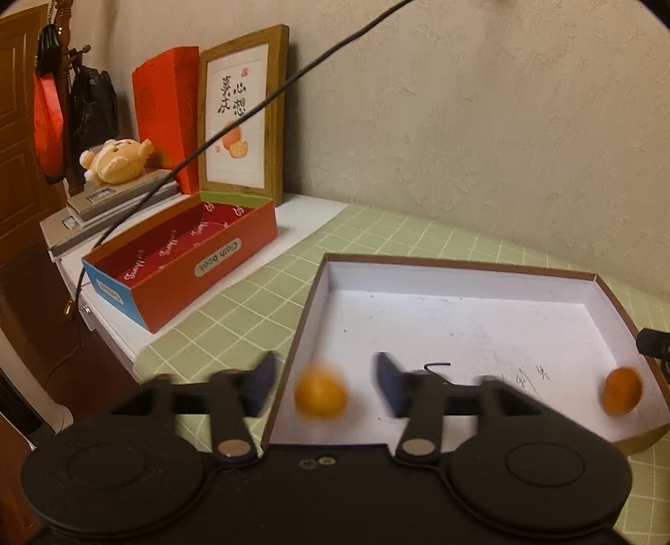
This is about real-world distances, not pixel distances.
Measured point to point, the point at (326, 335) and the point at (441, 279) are 5.1 in apart.
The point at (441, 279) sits 12.0 in from the camera.
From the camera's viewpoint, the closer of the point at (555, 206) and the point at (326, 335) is the point at (326, 335).
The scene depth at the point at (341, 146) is 19.9 in.
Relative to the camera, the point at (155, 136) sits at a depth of 24.3 in.
